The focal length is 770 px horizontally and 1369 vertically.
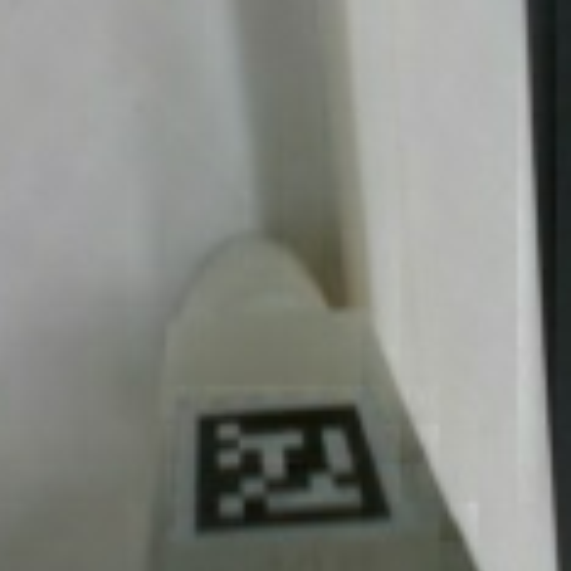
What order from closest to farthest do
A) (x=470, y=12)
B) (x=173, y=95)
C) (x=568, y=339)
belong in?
(x=470, y=12), (x=173, y=95), (x=568, y=339)

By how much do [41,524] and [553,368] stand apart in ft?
0.339

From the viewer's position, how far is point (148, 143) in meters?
0.139

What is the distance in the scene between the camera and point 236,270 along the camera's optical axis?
137 millimetres

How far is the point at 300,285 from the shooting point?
5.27 inches

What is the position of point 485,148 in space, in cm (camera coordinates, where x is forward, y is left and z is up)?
(12.1, -3.1, 1.2)

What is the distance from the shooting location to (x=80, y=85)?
5.35 inches

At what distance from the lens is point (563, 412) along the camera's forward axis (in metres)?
0.161

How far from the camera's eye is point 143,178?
0.140m

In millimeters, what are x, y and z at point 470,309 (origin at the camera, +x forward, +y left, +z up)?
(124, -29, -2)

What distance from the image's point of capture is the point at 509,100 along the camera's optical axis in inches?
4.72

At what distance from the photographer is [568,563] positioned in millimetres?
166

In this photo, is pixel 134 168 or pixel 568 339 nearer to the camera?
pixel 134 168

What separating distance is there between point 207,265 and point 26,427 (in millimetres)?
38

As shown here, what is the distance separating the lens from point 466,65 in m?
0.118

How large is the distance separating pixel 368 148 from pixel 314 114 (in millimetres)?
25

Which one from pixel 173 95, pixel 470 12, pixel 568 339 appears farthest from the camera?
pixel 568 339

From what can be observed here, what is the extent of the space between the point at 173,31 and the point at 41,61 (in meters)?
0.023

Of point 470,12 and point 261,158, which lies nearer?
point 470,12

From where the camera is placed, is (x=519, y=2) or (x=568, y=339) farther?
(x=568, y=339)

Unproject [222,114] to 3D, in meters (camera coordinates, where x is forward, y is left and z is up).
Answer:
(0.140, 0.012, 0.018)

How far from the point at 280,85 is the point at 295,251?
0.058 feet

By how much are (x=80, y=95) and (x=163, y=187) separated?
0.057 ft
